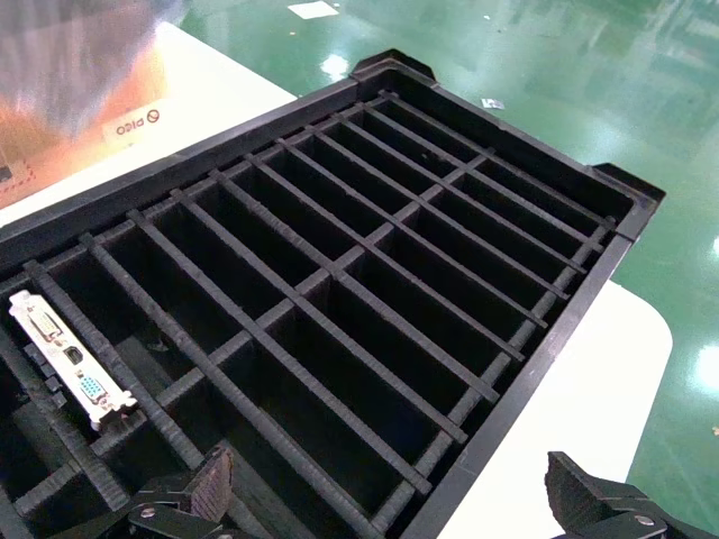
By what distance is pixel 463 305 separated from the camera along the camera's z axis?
1.212ft

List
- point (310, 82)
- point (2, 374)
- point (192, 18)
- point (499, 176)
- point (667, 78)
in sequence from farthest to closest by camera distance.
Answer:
point (667, 78), point (192, 18), point (310, 82), point (499, 176), point (2, 374)

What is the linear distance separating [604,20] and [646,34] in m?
0.312

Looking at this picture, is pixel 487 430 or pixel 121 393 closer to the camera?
pixel 121 393

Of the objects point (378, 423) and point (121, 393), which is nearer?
point (121, 393)

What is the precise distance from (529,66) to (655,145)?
840 millimetres

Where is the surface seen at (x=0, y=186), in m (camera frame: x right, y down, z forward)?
(-0.397, -0.094, 0.479)

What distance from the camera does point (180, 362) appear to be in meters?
0.304

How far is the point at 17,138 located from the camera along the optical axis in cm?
46.6

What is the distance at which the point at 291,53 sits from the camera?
2.263 meters

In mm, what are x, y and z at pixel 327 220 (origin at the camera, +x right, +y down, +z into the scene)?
(-29, -44, 375)

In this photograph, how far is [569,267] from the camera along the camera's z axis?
0.376m

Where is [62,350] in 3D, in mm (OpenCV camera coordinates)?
(-171, 45, 248)

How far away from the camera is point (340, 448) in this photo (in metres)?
0.300

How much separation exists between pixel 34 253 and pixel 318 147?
26.3cm

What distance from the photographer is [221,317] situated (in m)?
0.316

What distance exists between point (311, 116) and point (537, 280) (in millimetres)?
274

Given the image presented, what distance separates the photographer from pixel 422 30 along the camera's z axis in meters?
2.688

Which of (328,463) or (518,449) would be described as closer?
(328,463)

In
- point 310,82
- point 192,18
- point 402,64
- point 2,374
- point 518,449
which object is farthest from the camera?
point 192,18

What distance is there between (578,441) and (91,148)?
2.090ft

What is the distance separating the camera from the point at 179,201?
366 millimetres

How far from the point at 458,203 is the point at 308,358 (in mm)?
202
